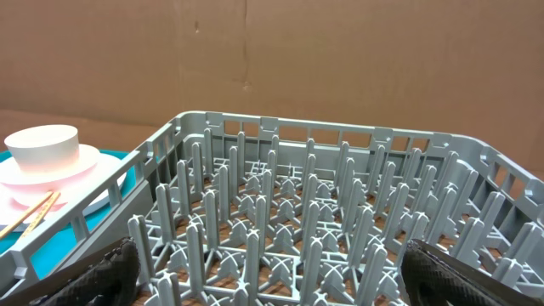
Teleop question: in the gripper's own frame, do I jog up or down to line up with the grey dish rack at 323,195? down
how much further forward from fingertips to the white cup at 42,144 10 inches
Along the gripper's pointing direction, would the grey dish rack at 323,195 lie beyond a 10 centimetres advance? yes
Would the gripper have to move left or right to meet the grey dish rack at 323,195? right
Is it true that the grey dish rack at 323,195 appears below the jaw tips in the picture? no
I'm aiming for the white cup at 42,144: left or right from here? left
